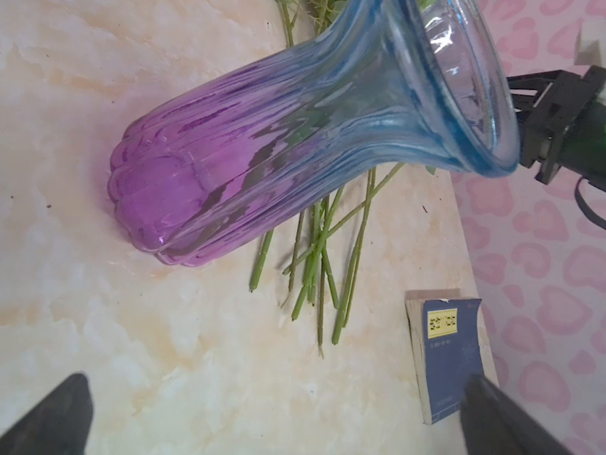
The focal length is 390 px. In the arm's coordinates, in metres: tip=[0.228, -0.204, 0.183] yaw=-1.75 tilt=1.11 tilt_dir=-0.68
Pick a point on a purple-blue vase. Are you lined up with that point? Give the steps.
Purple-blue vase: pixel (392, 89)
Where the gripper would land, going straight down: (34, 385)
Gap right in the image ≈ 0.029 m
Gap up in the image ≈ 0.086 m
Image right, in the arm's axes = (cos(yaw), sin(yaw)) = (cos(-1.75), sin(-1.75)) = (-0.178, -0.984)
Image up, in the arm's axes = (-sin(yaw), cos(yaw)) = (0.984, -0.178)
Move = gap right · image right + gap up · image up = 0.029 · (-0.178, -0.984) + 0.086 · (0.984, -0.178) = (0.079, -0.044) m
Target = tip + move = (0.228, -0.204) + (0.079, -0.044) = (0.307, -0.248) m
Length of the move = √(0.079² + (-0.044)²) = 0.090 m
Lined up (within 0.02 m)? 0.090 ≥ 0.02, so no
